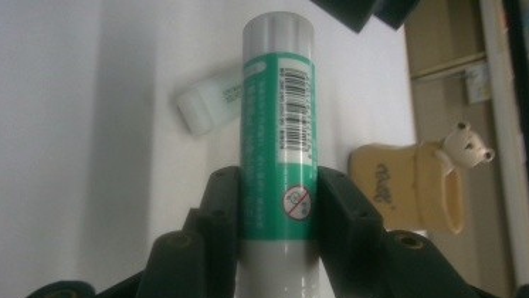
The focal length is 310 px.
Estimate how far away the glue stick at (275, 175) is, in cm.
7.8
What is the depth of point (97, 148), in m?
0.124
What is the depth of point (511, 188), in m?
1.259
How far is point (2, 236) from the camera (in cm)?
9.9
